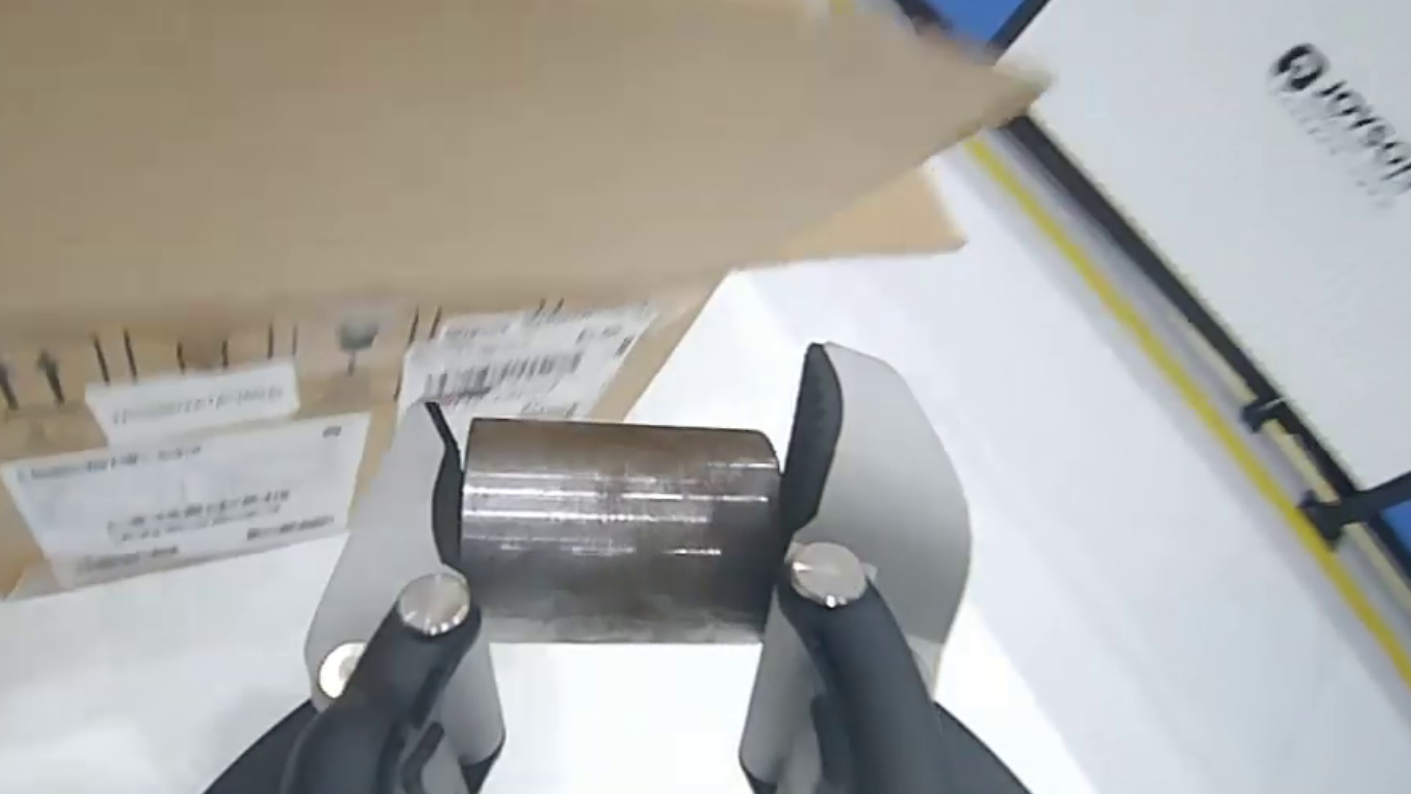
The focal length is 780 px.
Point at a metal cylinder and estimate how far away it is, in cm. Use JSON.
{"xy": [592, 534], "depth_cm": 10.9}
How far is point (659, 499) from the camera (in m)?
0.111
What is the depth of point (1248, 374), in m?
1.900
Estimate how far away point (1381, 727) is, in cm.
148.5
